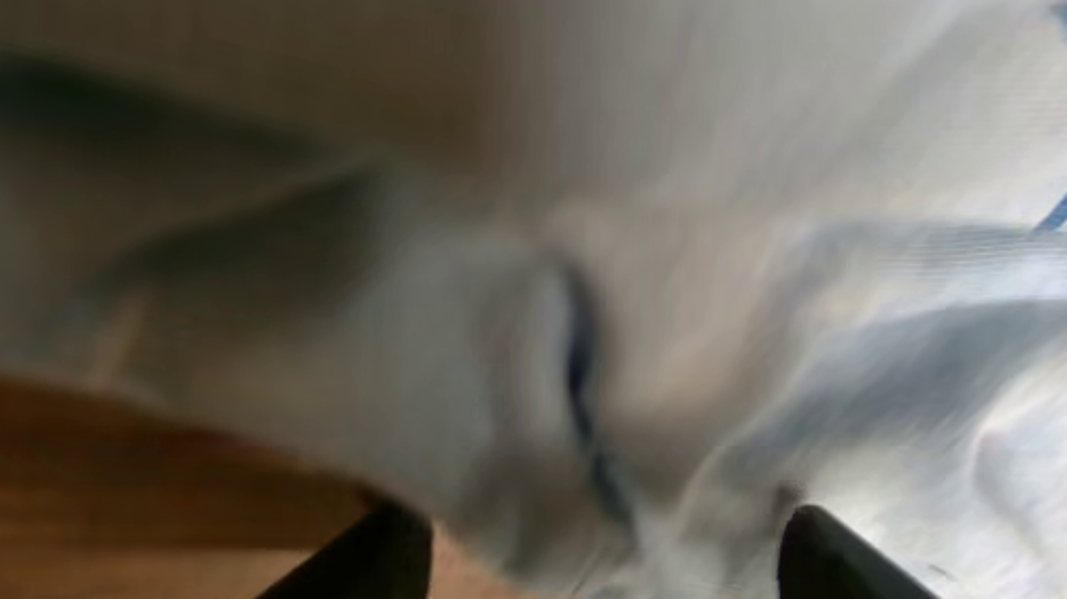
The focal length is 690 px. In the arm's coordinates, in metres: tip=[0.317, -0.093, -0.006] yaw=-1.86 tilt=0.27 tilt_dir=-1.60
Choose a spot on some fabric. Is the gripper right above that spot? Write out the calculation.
Fabric: pixel (849, 264)
Spot straight below the gripper: (592, 504)
Offset right in the image ≈ 0.037 m
Offset up in the image ≈ 0.034 m
Image right, in the arm's axes = (cos(yaw), sin(yaw)) = (cos(-1.86), sin(-1.86)) = (-0.285, -0.958)
Image up, in the arm's axes = (-sin(yaw), cos(yaw)) = (0.958, -0.285)
Move = offset right * image right + offset up * image up = 0.037 * (-0.285, -0.958) + 0.034 * (0.958, -0.285) = (0.022, -0.045) m
Target = tip + move = (0.317, -0.093) + (0.022, -0.045) = (0.339, -0.138) m
Distance to move = sqrt(0.022^2 + (-0.045)^2) = 0.050 m
Lined up (within 0.02 m)? 0.050 >= 0.02, so no
